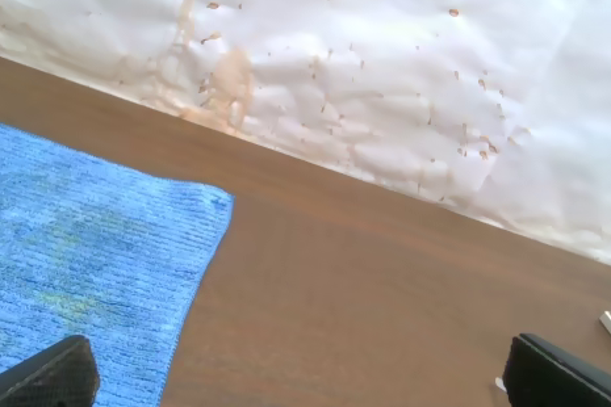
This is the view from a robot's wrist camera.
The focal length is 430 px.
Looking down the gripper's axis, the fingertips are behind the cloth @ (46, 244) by 7.6 inches.
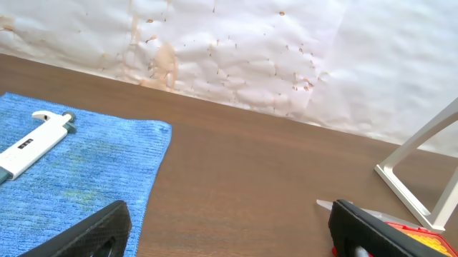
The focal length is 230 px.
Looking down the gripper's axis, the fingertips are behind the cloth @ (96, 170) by 6.8 inches.
